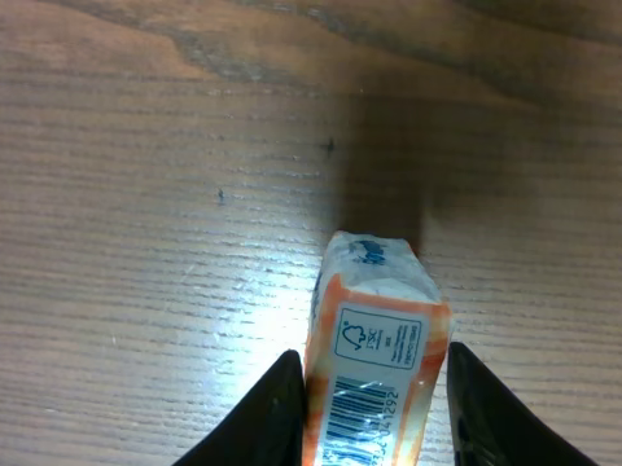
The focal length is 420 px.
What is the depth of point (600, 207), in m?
0.130
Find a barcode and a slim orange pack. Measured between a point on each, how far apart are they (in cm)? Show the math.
Barcode: at (359, 440), depth: about 8.6 cm
Slim orange pack: at (379, 322), depth: about 8.3 cm
Offset in the image plane: about 2.5 cm
Depth offset = 8.6 - 8.3 = 0.3 cm
Total distance = sqrt(offset in the image plane^2 + depth offset^2) = sqrt(2.5^2 + 0.3^2) = 2.5 cm
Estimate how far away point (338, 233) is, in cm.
13.1
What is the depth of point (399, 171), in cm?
12.9
